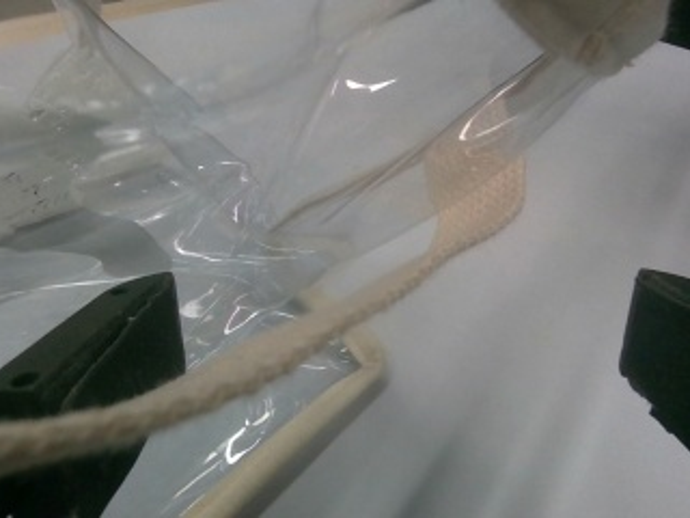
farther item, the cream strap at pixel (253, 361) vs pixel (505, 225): pixel (505, 225)
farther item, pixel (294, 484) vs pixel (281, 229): pixel (281, 229)
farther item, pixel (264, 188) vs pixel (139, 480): pixel (264, 188)
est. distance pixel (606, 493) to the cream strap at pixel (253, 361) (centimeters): 13.0
